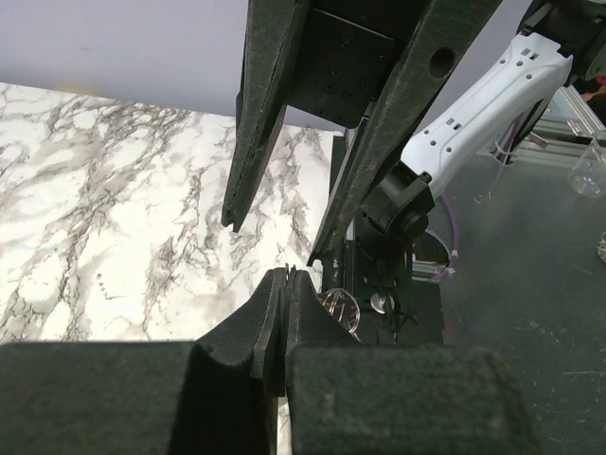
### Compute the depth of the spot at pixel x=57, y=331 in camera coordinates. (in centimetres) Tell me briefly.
It's roughly 40.3 cm from the lens.

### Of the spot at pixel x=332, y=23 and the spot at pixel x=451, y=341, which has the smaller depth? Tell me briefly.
That would be the spot at pixel x=332, y=23.

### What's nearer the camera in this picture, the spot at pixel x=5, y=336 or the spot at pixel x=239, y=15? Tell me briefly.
Closer: the spot at pixel x=5, y=336

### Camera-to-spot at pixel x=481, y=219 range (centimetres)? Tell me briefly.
I'd estimate 59.1 cm.

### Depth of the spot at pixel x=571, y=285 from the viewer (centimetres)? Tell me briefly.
The spot at pixel x=571, y=285 sits about 52.5 cm away.

